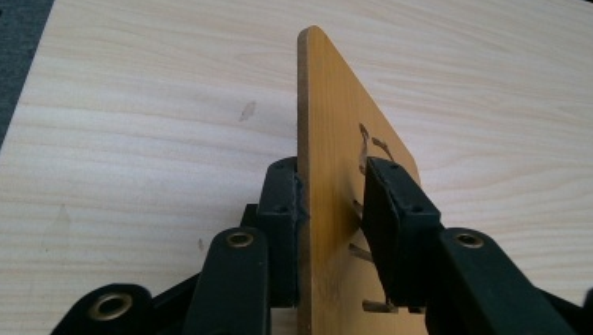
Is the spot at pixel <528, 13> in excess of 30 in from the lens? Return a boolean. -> false
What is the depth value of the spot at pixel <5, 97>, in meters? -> 0.737
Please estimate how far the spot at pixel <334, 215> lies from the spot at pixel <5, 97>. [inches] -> 35.9
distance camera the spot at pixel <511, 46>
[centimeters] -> 31.3
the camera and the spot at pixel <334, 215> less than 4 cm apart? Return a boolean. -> false
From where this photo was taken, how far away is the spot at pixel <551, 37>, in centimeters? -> 34.1
